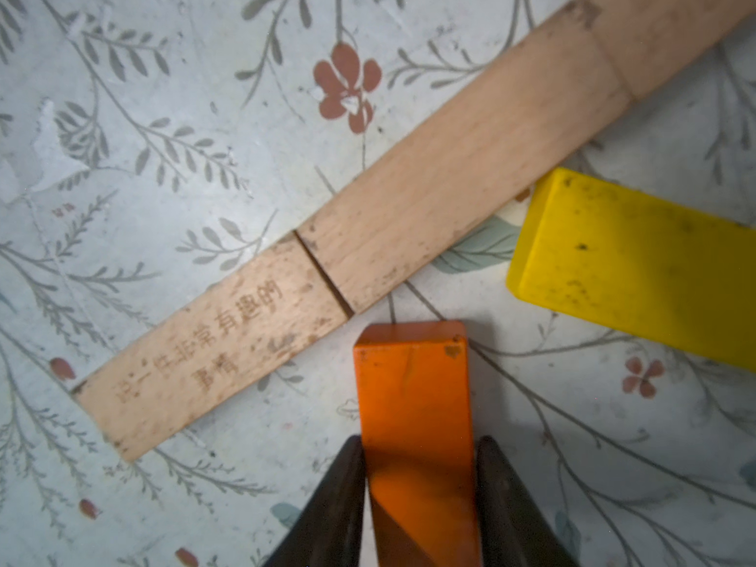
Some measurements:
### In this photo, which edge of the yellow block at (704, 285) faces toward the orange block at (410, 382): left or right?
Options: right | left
left

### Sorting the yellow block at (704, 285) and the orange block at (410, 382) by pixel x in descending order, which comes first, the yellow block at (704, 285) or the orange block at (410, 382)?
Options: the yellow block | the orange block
the yellow block

